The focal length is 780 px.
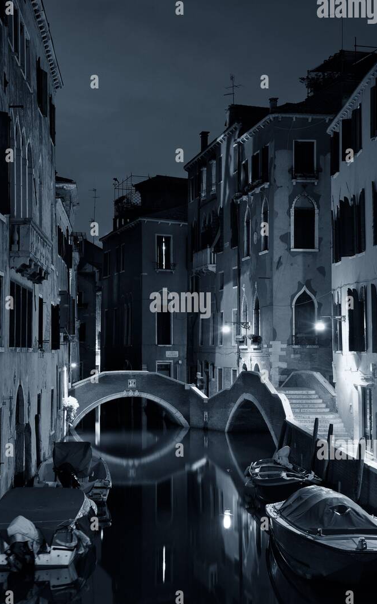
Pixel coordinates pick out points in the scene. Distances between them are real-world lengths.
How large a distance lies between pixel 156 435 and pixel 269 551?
16481 millimetres

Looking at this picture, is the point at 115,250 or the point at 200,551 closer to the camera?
the point at 200,551

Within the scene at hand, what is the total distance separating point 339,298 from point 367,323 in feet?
8.76

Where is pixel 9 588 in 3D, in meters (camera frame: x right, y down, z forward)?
(-2.55, 4.10, 10.97)

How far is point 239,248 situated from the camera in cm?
2963

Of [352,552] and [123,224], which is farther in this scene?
[123,224]

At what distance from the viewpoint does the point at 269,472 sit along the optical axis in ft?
59.8

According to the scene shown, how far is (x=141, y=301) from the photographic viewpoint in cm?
3513

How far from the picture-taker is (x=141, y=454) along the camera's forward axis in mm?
26129

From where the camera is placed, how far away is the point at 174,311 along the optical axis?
35345 mm

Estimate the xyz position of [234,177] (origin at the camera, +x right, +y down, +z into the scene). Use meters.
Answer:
(1.81, -4.86, 30.51)

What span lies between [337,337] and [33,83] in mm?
10124

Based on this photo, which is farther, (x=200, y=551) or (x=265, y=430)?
(x=265, y=430)

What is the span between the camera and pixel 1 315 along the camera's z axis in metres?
13.7

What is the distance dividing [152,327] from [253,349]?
27.6ft

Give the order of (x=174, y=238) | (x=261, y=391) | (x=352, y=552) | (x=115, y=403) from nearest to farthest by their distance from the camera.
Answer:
(x=352, y=552) → (x=261, y=391) → (x=174, y=238) → (x=115, y=403)

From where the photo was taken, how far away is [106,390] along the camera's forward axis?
30425 mm

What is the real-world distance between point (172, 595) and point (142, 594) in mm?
455

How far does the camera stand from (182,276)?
3610 cm

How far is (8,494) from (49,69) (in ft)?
42.0

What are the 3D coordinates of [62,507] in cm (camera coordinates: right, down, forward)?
(-205, 335, 1255)

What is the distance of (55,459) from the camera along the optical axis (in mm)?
17585

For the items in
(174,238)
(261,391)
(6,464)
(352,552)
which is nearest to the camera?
(352,552)
